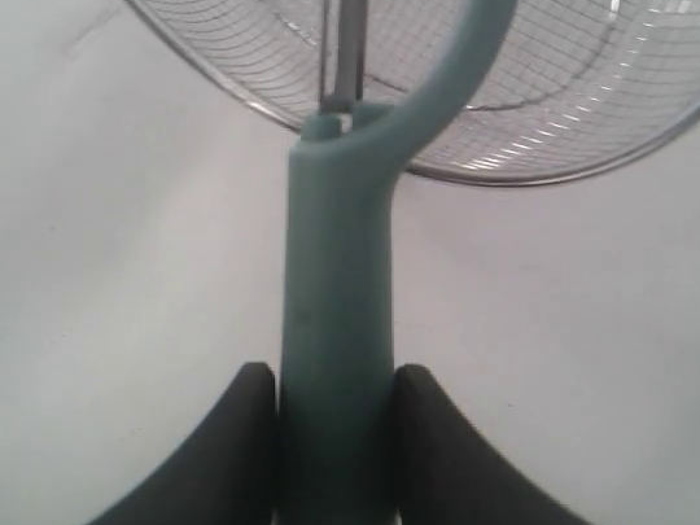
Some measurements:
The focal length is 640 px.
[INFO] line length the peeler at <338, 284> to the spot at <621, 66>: 0.234 meters.
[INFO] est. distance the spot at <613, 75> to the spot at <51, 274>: 0.298 meters.
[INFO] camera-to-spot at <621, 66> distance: 0.284 meters.
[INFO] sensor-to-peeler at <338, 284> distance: 0.104 meters.
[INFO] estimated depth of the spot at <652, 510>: 0.275 meters.
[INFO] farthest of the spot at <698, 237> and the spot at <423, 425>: The spot at <698, 237>.
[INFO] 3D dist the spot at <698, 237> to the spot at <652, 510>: 0.115 meters.
